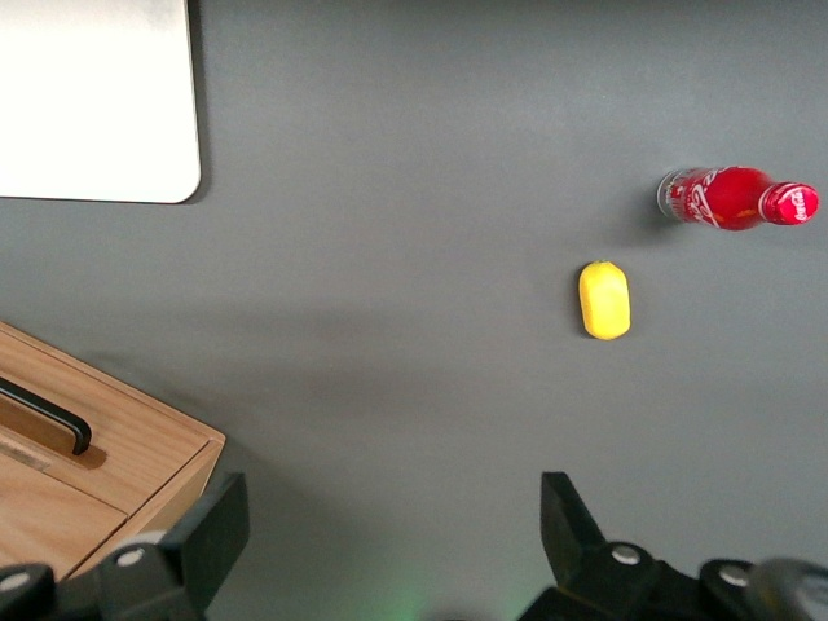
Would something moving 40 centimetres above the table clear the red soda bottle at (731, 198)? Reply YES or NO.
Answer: YES
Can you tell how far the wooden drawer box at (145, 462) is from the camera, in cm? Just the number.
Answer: 52
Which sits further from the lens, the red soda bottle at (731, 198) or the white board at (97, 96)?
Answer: white board
